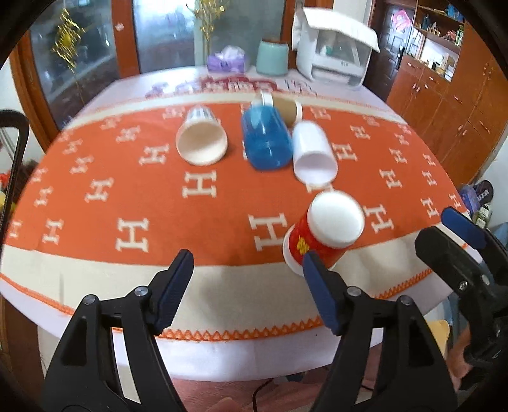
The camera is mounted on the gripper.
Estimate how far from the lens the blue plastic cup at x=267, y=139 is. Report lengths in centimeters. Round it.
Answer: The camera is 26 centimeters from the blue plastic cup at x=267, y=139.
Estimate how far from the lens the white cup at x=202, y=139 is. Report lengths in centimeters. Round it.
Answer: The camera is 27 centimeters from the white cup at x=202, y=139.
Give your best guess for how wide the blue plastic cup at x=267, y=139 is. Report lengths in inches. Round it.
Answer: 3 inches or so.
